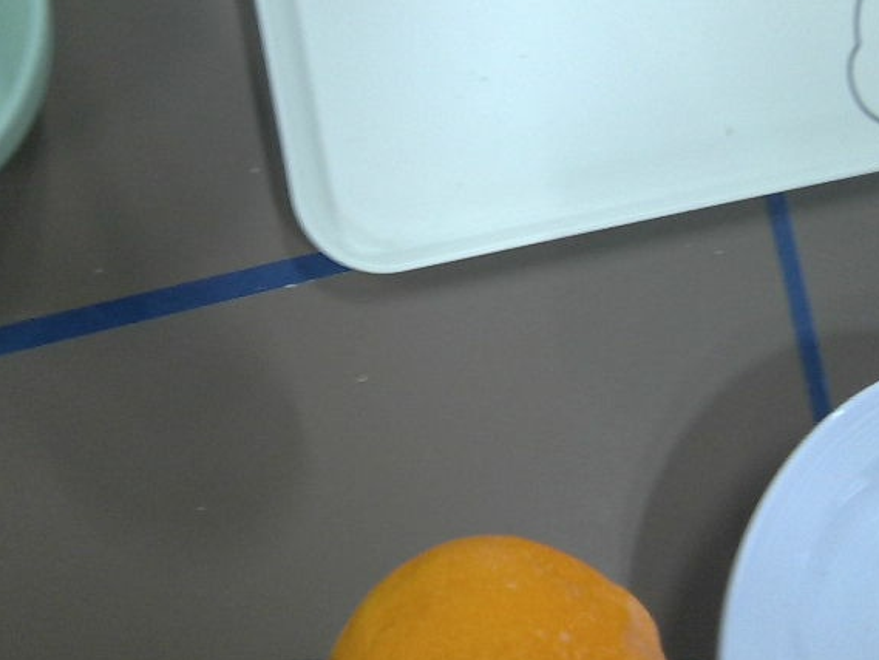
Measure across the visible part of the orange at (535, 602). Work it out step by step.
True size ≈ 5.4 cm
Opposite edges: (363, 602), (638, 602)
Size in the image = 638 - 363 = 275 px
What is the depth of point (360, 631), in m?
0.14
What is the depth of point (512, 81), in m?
0.29
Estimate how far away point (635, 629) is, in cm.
13.4
